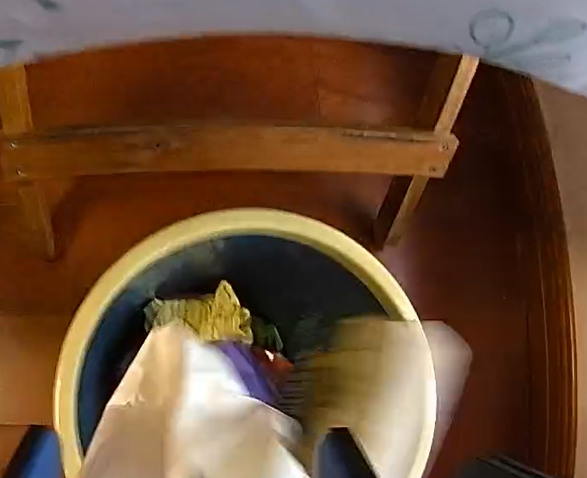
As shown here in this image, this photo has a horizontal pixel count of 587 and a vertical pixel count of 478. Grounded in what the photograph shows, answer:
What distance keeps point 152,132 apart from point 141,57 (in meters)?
0.25

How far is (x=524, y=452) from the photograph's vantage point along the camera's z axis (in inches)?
23.37

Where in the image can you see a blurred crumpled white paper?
[200, 475]

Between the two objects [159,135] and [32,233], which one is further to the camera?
[32,233]

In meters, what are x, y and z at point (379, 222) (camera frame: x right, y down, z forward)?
(0.096, -0.019, 0.576)

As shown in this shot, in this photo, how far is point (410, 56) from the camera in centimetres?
70.8

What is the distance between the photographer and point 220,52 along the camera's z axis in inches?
23.89

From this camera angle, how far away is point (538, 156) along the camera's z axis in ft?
2.21

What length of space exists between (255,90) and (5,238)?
33.2 cm

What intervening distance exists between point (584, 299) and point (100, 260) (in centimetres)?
55.9

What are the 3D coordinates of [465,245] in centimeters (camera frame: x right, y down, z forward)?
(21.7, 0.4, 63.1)

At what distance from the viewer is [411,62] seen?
2.318 ft

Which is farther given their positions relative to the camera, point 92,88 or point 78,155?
point 92,88

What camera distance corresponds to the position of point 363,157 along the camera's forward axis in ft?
1.46

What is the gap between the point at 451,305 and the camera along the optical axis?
1.981 feet

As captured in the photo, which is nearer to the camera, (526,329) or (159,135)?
(159,135)

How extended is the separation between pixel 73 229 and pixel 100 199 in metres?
0.04

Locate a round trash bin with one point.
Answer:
(407,450)

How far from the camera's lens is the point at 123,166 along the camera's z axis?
0.39 m
